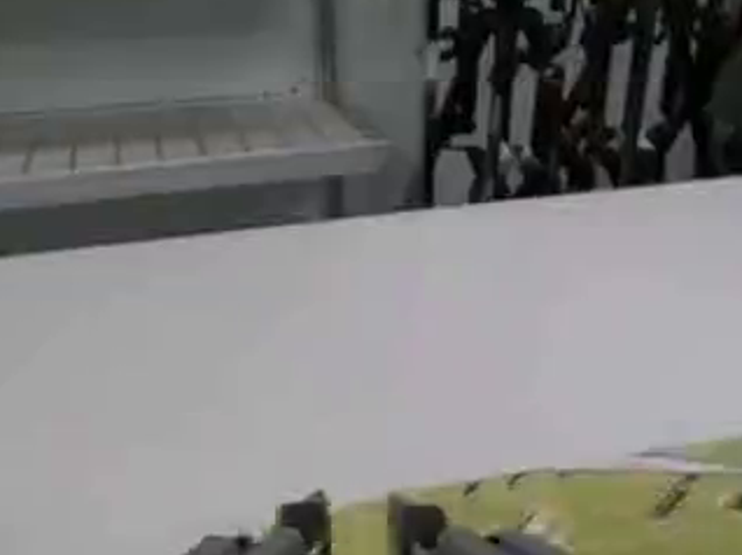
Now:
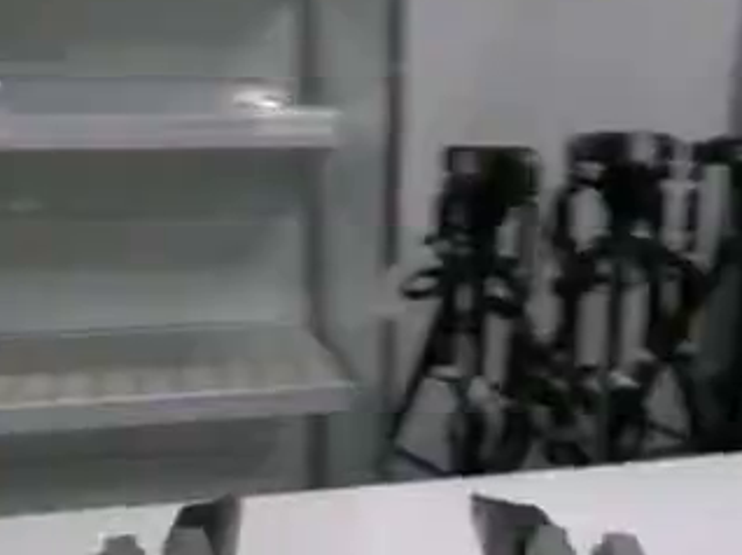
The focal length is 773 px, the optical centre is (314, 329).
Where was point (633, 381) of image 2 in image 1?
[652, 144]
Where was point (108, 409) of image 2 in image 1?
[136, 176]
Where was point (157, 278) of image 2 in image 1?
[160, 48]
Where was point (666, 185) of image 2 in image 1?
out of view
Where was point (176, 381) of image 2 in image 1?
[199, 148]
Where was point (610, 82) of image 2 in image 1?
out of view
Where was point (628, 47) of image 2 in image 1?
out of view
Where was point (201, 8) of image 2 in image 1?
out of view
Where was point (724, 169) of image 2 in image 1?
out of view
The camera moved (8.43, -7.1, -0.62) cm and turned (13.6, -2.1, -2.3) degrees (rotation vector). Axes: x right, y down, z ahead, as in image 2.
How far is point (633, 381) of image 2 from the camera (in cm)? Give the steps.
In image 1: (652, 144)
Lens distortion: small
Without the rotation = (652, 144) rotated by (-13.6, 2.1, 2.3) degrees = (681, 343)
Disparity in x = 681 − 633 = 48 px
Pixels from centre = 681 − 314 = 367 px
Depth = (focal length × move right − pixels from centre × move ahead) / disparity = (773 × 8.43 − 367 × (-0.62)) / 48 = (6516.39 − (-227.54)) / 48 = 6743.93 / 48 = 140.5 cm
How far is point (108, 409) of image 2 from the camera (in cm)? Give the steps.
In image 1: (136, 176)
Lens distortion: small
Without the rotation = (136, 176) rotated by (-13.6, 2.1, 2.3) degrees = (171, 356)
Disparity in x = 171 − 108 = 63 px
Pixels from centre = 171 − 314 = -143 px
Depth = (focal length × move right − pixels from centre × move ahead) / disparity = (773 × 8.43 − (-143) × (-0.62)) / 63 = (6516.39 − 88.66) / 63 = 6427.73 / 63 = 102.0 cm
